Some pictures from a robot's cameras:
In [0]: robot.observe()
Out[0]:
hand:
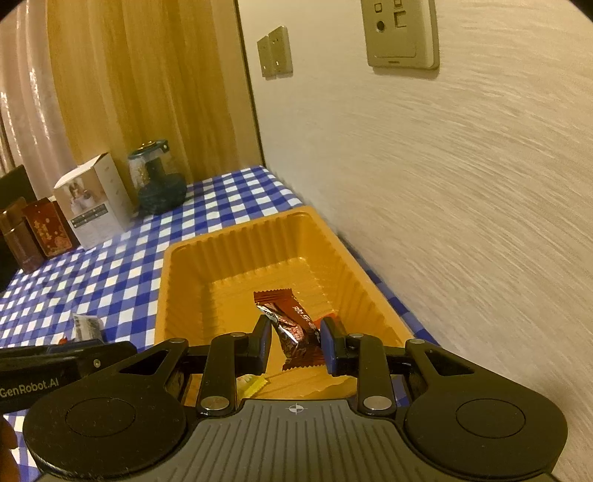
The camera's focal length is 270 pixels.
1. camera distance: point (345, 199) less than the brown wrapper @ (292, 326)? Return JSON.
{"value": false}
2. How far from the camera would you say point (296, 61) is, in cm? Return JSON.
{"value_cm": 35.2}
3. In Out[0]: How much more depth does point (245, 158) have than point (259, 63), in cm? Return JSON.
{"value_cm": 25.2}
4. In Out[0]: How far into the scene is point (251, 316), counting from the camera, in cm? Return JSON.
{"value_cm": 33.1}
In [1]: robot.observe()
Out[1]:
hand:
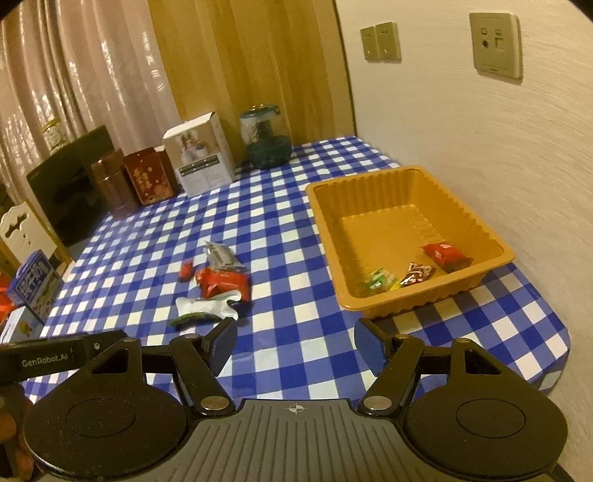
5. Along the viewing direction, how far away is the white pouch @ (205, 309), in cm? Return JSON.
{"value_cm": 34.9}
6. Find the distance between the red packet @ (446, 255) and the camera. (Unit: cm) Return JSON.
{"value_cm": 31.7}
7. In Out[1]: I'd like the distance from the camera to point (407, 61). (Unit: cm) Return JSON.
{"value_cm": 40.6}
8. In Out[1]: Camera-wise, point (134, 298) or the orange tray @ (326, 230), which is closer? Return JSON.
{"value": "orange tray @ (326, 230)"}
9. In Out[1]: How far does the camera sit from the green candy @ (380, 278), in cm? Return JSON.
{"value_cm": 32.7}
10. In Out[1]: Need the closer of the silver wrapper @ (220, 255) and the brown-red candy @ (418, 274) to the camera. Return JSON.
{"value": "brown-red candy"}
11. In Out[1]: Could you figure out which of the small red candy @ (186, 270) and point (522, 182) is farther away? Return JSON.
{"value": "small red candy @ (186, 270)"}
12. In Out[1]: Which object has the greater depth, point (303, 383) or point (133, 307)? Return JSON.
{"value": "point (133, 307)"}
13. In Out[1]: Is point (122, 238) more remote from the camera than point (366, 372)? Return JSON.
{"value": true}
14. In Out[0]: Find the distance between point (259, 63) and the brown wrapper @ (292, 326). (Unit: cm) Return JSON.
{"value_cm": 57.5}
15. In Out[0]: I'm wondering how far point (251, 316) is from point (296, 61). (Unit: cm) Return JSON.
{"value_cm": 37.8}
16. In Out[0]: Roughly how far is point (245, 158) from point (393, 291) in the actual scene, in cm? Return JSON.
{"value_cm": 58.4}
